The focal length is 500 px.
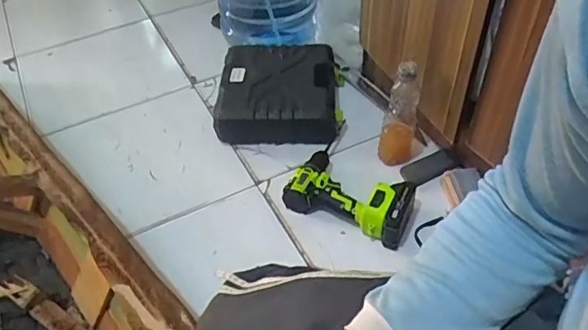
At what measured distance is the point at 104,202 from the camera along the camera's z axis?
97.3cm

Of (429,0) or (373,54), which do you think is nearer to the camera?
(429,0)

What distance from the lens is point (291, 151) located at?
1.09 metres

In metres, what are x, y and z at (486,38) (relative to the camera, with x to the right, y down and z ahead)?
(0.305, -0.200, 0.800)

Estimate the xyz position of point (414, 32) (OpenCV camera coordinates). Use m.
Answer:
(0.229, -0.253, 0.965)

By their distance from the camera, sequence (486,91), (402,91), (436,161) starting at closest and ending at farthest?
(486,91) < (402,91) < (436,161)

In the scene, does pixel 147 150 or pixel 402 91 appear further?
pixel 147 150

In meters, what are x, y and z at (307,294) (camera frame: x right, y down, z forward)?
(0.014, 0.133, 0.518)

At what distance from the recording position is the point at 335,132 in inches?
43.43

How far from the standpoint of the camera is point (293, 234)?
36.60 inches

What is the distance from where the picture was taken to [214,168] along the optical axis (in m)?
1.10

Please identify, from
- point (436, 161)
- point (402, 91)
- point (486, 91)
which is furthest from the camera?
point (436, 161)

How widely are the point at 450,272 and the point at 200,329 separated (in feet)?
0.93

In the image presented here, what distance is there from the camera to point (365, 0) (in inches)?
44.87

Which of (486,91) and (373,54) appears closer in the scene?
(486,91)

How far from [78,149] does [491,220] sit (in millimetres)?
828

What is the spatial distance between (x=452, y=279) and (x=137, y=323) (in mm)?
413

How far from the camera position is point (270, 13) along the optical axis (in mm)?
1303

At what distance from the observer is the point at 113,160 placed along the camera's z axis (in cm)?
103.2

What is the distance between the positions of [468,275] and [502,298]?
34mm

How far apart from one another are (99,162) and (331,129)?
483mm

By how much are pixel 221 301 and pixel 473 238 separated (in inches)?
11.20

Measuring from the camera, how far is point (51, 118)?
51.24 inches
